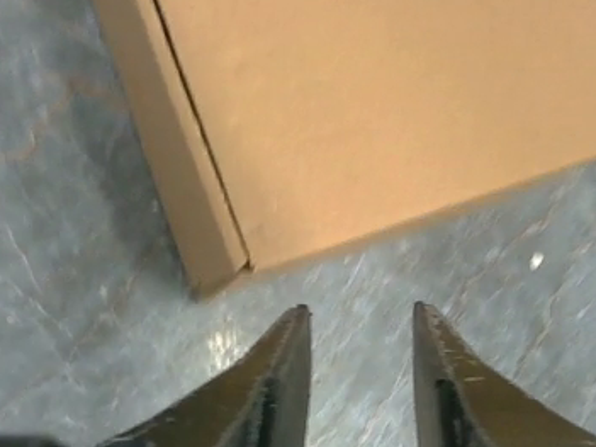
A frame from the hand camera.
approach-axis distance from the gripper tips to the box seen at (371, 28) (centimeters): 14.3
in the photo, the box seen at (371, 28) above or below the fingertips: above
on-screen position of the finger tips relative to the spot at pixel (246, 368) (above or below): above
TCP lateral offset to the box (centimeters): right by 0.3
